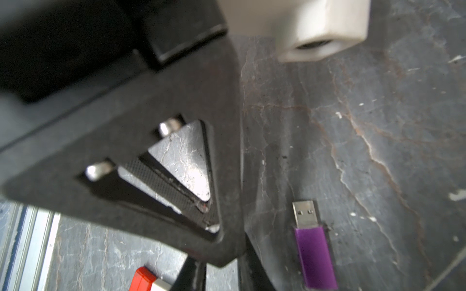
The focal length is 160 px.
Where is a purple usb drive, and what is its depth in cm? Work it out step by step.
Location: (313, 247)
Opposite edges: (298, 249), (326, 242)
Span in pixels = sqrt((326 - 298)**2 + (249 - 242)**2) = 29 px
Real span ~ 1.7 cm
Depth = focal length * real span / span in pixels = 160 * 1.7 / 29 = 9.4 cm
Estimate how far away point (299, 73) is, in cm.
12.4
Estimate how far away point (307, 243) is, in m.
0.098
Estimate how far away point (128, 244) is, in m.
0.144
